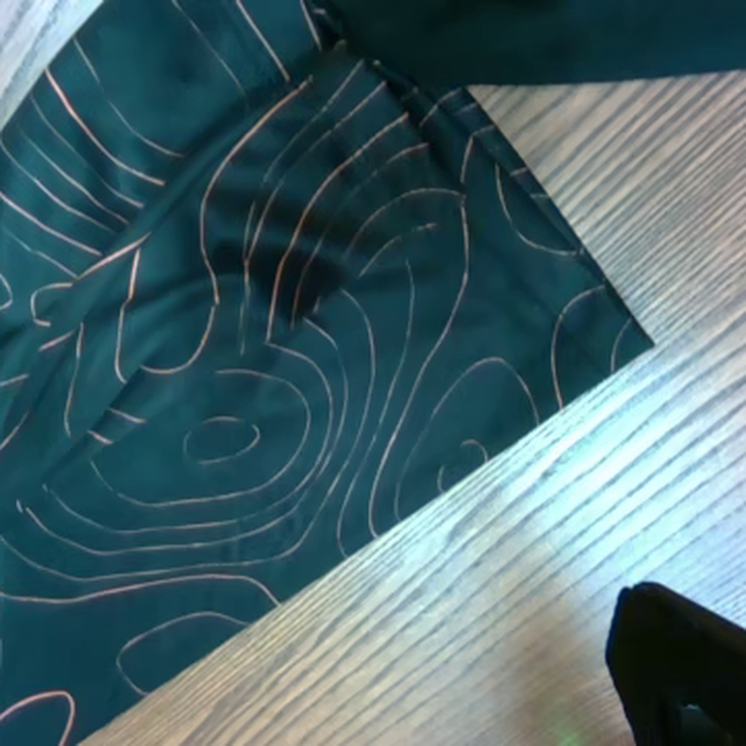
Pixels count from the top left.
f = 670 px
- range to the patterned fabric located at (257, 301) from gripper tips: 14.5 centimeters
